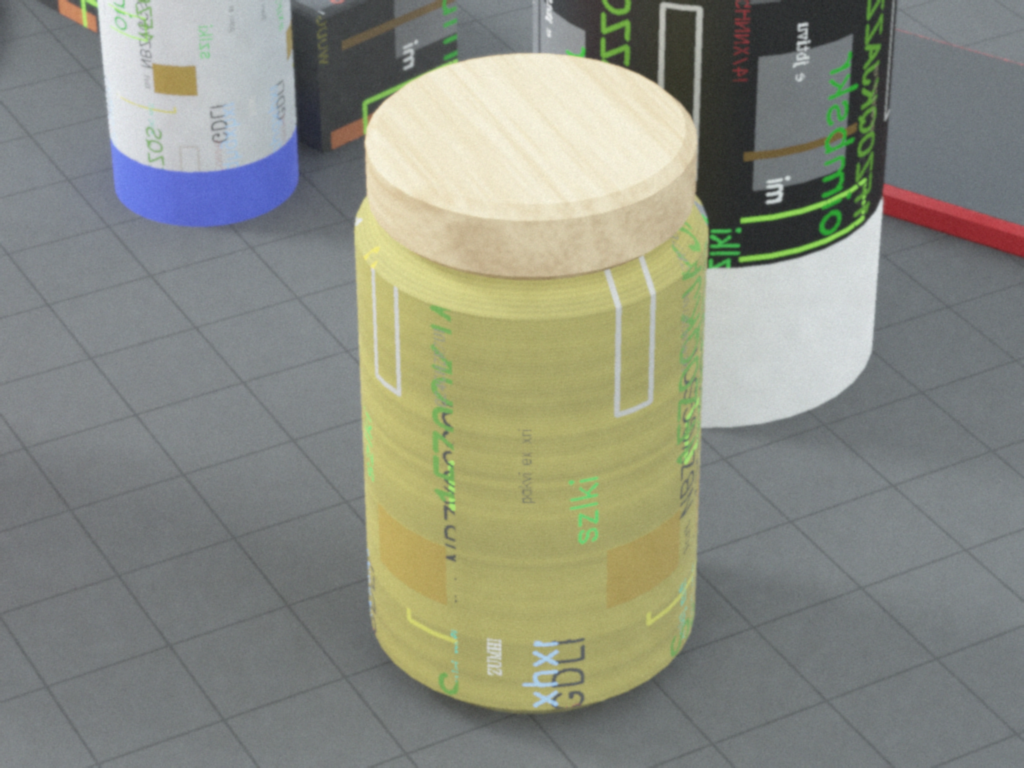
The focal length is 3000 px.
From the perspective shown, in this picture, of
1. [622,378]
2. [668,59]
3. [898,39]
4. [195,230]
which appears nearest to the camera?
[622,378]

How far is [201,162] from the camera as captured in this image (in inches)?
27.71

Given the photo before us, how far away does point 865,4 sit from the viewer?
60.1 centimetres

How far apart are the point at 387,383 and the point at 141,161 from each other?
19.5cm

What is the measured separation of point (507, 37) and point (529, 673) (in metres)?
0.282

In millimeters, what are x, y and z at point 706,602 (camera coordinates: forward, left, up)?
(593, -38, -43)

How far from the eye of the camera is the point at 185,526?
0.615 meters

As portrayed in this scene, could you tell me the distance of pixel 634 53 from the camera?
59.8 centimetres

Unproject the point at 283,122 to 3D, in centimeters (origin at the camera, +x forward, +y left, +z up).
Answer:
(71.2, 5.4, 6.2)

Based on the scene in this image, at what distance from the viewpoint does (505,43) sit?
0.790 m

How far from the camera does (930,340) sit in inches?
26.41

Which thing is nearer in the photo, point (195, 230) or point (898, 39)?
point (195, 230)

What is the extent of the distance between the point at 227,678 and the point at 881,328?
0.184 meters

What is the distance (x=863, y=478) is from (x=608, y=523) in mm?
107

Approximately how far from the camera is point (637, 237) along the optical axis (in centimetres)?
51.0

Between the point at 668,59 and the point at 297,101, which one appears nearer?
the point at 668,59

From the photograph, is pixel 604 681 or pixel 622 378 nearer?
pixel 622 378

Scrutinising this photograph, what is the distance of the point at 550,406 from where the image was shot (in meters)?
0.519

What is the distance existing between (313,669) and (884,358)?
161 mm

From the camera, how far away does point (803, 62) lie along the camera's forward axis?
23.52 inches

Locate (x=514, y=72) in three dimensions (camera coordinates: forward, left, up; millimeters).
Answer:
(540, 0, 56)

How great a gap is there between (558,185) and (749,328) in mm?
132

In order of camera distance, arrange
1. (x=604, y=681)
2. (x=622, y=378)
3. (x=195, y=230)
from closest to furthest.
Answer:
(x=622, y=378), (x=604, y=681), (x=195, y=230)
